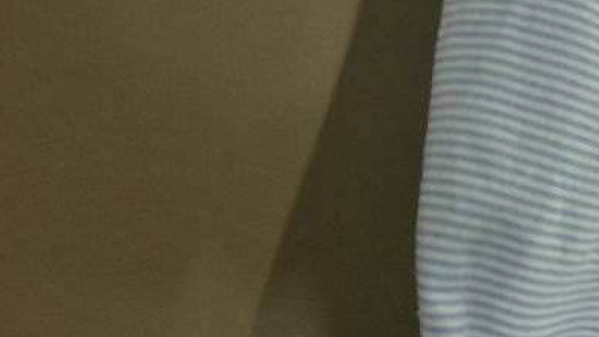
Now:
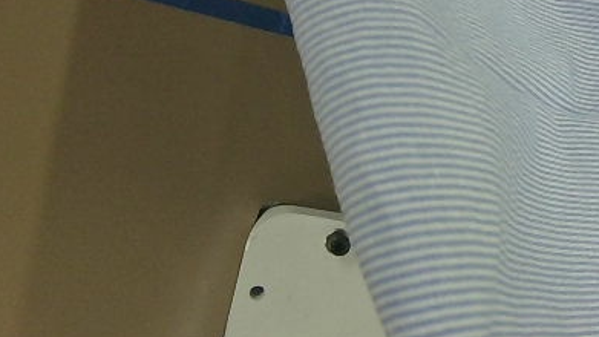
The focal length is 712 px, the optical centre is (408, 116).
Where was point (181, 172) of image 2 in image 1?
out of view
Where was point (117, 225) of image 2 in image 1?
out of view
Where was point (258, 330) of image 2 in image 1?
out of view
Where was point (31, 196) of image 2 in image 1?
out of view
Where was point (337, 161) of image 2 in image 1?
moved
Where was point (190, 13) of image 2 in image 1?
out of view
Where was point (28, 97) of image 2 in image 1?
out of view
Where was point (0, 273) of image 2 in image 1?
out of view
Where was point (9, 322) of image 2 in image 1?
out of view
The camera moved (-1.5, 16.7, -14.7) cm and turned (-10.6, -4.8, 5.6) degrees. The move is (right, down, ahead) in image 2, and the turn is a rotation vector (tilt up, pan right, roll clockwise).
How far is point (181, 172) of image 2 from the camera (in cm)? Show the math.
In image 1: out of view, so can't triangulate
Depth by eye ≈ 32.3 cm
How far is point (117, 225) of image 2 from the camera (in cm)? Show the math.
In image 1: out of view, so can't triangulate
Depth by eye ≈ 32.1 cm
